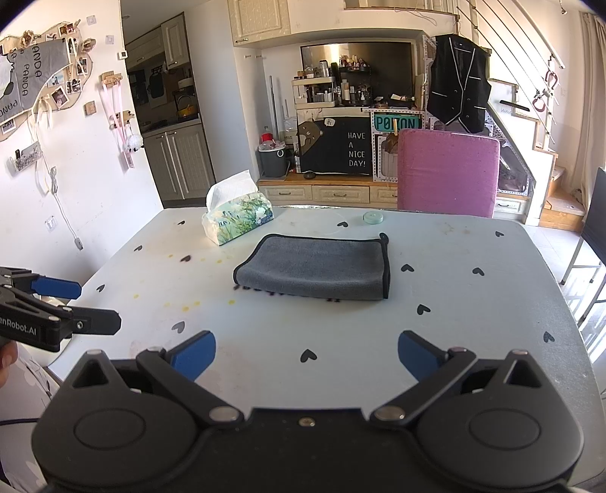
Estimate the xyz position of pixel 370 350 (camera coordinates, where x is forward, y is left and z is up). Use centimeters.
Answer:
(40.4, -9.2, -13.1)

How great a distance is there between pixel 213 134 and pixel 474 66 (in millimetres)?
2153

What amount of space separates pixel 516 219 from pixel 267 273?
7.888ft

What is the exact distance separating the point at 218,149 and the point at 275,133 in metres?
0.554

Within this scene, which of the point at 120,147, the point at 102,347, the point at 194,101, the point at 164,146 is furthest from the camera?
the point at 164,146

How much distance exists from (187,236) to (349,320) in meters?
0.532

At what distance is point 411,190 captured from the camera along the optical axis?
5.907 feet

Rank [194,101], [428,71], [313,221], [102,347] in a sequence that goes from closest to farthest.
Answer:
1. [102,347]
2. [313,221]
3. [428,71]
4. [194,101]

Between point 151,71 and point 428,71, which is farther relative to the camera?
point 151,71

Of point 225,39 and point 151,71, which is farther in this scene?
point 151,71

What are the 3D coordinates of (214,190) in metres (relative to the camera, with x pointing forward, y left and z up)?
(0.669, 0.240, 0.184)

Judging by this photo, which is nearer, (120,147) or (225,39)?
(120,147)

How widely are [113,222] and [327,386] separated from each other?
4.093 ft

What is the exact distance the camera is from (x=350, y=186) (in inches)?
86.17

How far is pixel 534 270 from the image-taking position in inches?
19.02

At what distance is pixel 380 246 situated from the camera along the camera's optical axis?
0.587 meters

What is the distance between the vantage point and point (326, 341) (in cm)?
42.7

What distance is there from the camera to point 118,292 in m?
0.575

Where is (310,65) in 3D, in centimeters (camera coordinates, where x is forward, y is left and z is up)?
(201.1, -0.9, 171.5)

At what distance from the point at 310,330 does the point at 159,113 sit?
10.544ft

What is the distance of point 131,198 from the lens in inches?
46.64

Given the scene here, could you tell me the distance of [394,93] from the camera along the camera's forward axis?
1.968 meters

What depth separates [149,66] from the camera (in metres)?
2.125
